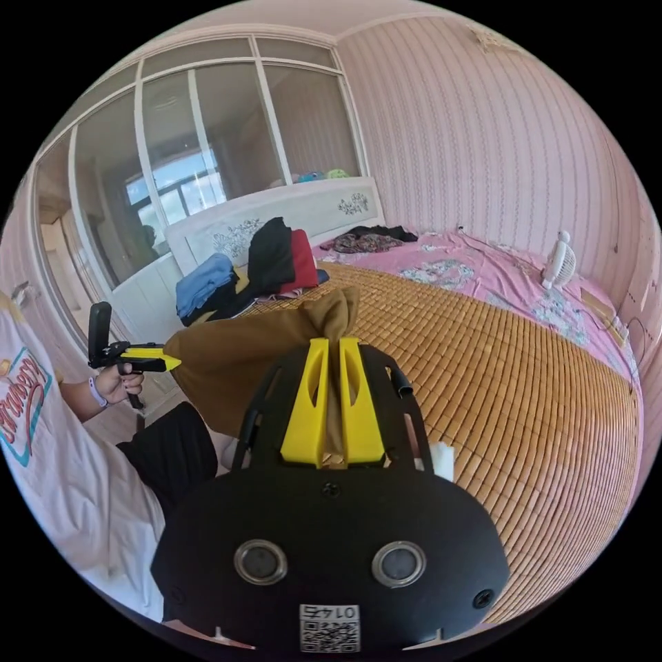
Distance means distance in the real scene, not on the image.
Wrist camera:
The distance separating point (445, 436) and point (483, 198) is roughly 1714 millimetres.
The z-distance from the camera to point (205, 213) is 777 millimetres.
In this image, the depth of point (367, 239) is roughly 1132 millimetres.
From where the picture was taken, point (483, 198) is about 973 millimetres away.
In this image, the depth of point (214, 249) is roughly 894 millimetres.
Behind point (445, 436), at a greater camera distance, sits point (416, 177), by 943 millimetres.
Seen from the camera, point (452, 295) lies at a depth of 615 millimetres.
